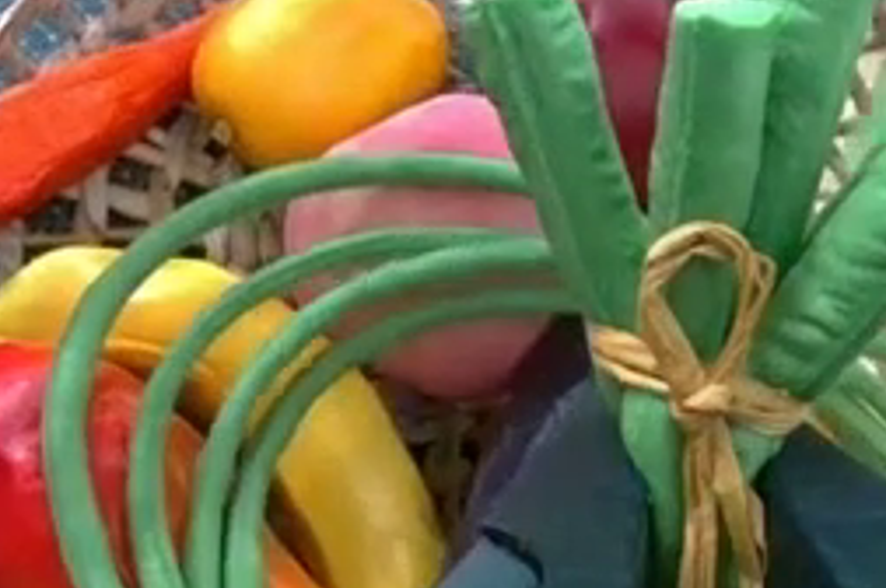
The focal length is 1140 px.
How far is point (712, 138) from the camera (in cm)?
9.2
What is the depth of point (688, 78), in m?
0.09
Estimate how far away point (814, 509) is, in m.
0.08
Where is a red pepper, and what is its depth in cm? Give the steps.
Location: (36, 138)
Edges: (38, 74), (88, 174)
Size in the image = sqrt((88 - 38)^2 + (174 - 74)^2) = 112 px
Real size: about 2.7 cm
Depth = focal length * real size / size in the image = 1140 * 2.7 / 112 = 27.5 cm
